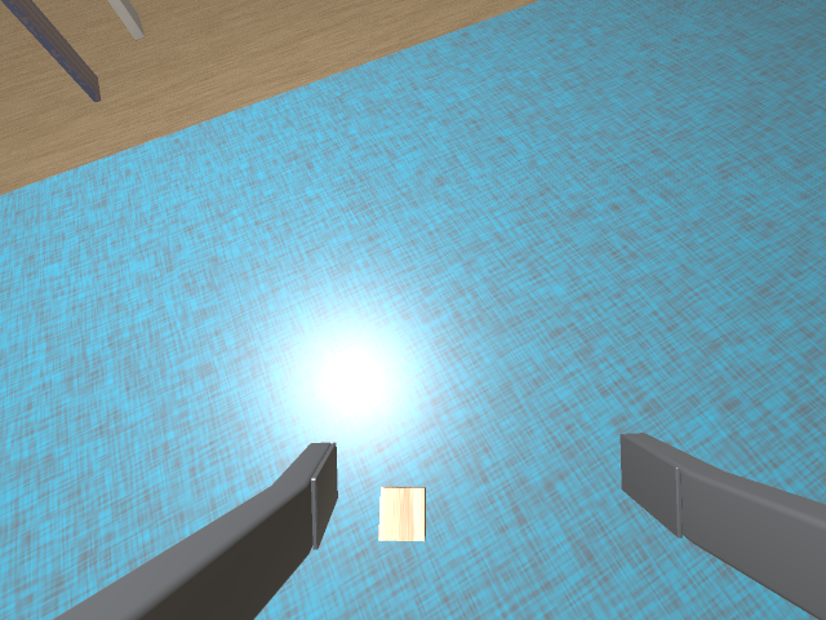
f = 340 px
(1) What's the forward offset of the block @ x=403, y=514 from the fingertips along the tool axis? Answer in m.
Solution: 0.039 m
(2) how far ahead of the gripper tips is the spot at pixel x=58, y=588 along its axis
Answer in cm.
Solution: 5.2 cm
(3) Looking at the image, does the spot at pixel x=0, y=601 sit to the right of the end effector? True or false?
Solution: false
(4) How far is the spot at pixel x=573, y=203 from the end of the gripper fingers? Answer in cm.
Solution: 20.4 cm
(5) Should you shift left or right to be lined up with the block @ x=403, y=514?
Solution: left
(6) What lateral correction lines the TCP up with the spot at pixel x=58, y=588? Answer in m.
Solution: 0.188 m left
